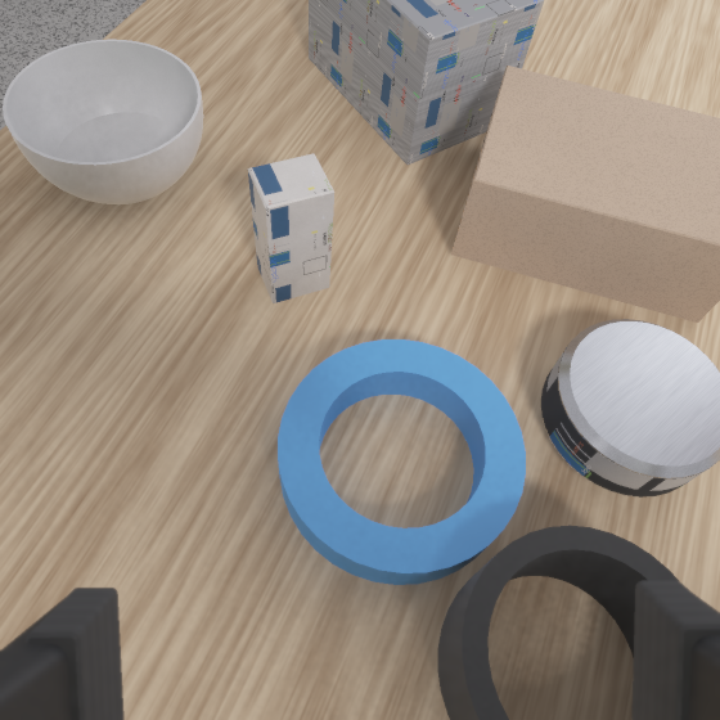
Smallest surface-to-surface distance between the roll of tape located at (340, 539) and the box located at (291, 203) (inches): 2
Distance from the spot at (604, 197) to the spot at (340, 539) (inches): 9
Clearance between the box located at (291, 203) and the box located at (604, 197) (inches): 3
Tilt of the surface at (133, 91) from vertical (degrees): 26
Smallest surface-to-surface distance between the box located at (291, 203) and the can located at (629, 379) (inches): 5
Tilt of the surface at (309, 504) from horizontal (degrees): 0
